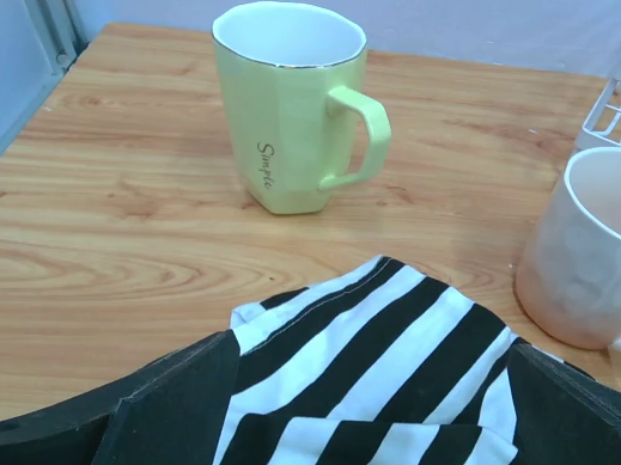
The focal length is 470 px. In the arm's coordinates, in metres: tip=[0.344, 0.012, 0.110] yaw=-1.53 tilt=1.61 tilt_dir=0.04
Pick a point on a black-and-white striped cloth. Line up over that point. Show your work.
Black-and-white striped cloth: pixel (369, 454)
Going straight down, the gripper lands at: (356, 439)
Error right in the picture ≈ 0.006 m
Error up in the picture ≈ -0.005 m
Picture right, in the arm's axes = (cos(yaw), sin(yaw)) = (cos(-1.53), sin(-1.53)) = (0.041, -0.999)
Picture up, in the arm's axes = (-sin(yaw), cos(yaw)) = (0.999, 0.041)
Move = error right * picture right + error up * picture up = 0.006 * (0.041, -0.999) + (-0.005) * (0.999, 0.041) = (-0.005, -0.006) m
New position = tip + move = (0.344, 0.012) + (-0.005, -0.006) = (0.339, 0.006) m
Length of the move = sqrt((-0.005)^2 + (-0.006)^2) = 0.008 m
Lined up before the move (within 0.02 m)? 0.008 < 0.02, so yes
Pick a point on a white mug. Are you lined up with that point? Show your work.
White mug: pixel (584, 245)
Going straight down, the gripper lands at: (356, 439)
Error right in the picture ≈ 0.107 m
Error up in the picture ≈ 0.089 m
Picture right, in the arm's axes = (cos(yaw), sin(yaw)) = (cos(-1.53), sin(-1.53)) = (0.041, -0.999)
Picture up, in the arm's axes = (-sin(yaw), cos(yaw)) = (0.999, 0.041)
Move = error right * picture right + error up * picture up = 0.107 * (0.041, -0.999) + 0.089 * (0.999, 0.041) = (0.093, -0.103) m
New position = tip + move = (0.344, 0.012) + (0.093, -0.103) = (0.437, -0.091) m
Length of the move = sqrt(0.093^2 + (-0.103)^2) = 0.139 m
Lined up (within 0.02 m)? 0.139 >= 0.02, so no
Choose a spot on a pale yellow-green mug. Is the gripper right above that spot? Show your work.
Pale yellow-green mug: pixel (284, 140)
Going straight down, the gripper lands at: (356, 439)
Error right in the picture ≈ -0.052 m
Error up in the picture ≈ 0.154 m
Picture right, in the arm's axes = (cos(yaw), sin(yaw)) = (cos(-1.53), sin(-1.53)) = (0.041, -0.999)
Picture up, in the arm's axes = (-sin(yaw), cos(yaw)) = (0.999, 0.041)
Move = error right * picture right + error up * picture up = -0.052 * (0.041, -0.999) + 0.154 * (0.999, 0.041) = (0.152, 0.058) m
New position = tip + move = (0.344, 0.012) + (0.152, 0.058) = (0.496, 0.070) m
Length of the move = sqrt(0.152^2 + 0.058^2) = 0.163 m
Lined up (within 0.02 m)? 0.163 >= 0.02, so no
